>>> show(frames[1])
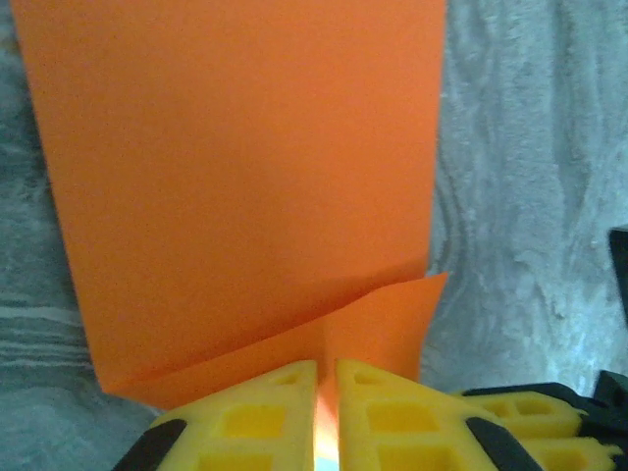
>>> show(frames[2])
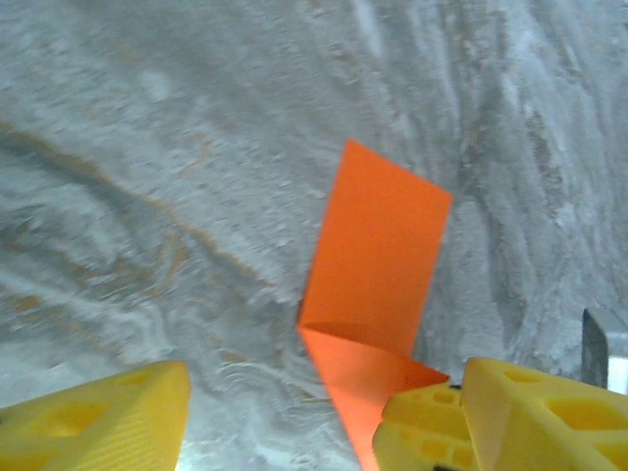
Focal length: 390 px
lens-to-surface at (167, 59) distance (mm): 139
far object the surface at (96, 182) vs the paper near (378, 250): paper near (378, 250)
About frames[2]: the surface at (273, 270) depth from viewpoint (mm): 180
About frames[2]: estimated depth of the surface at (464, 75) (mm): 252
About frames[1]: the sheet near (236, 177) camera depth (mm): 74
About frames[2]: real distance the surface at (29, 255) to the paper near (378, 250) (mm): 162
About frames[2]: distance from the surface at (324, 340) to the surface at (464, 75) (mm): 193
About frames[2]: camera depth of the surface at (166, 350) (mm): 153
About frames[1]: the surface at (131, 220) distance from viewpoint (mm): 63
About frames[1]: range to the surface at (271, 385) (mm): 76
